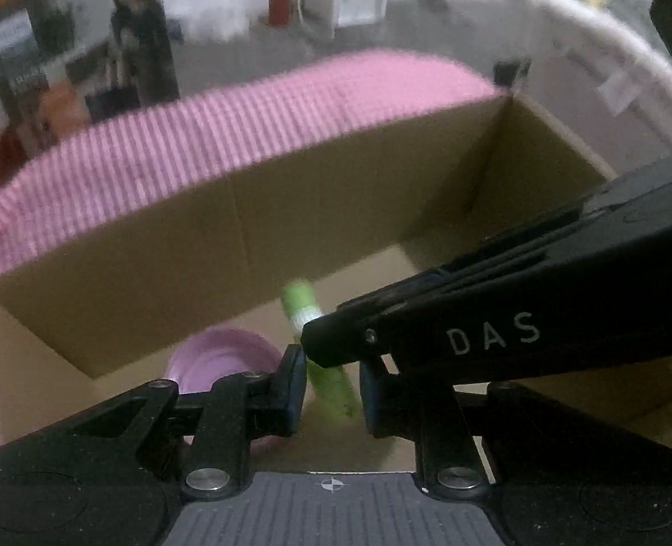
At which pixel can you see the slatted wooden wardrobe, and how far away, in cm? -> I can't find the slatted wooden wardrobe in this picture.
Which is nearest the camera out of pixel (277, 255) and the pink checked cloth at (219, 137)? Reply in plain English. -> Pixel (277, 255) is closer.
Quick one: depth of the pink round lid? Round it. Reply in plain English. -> About 23 cm.
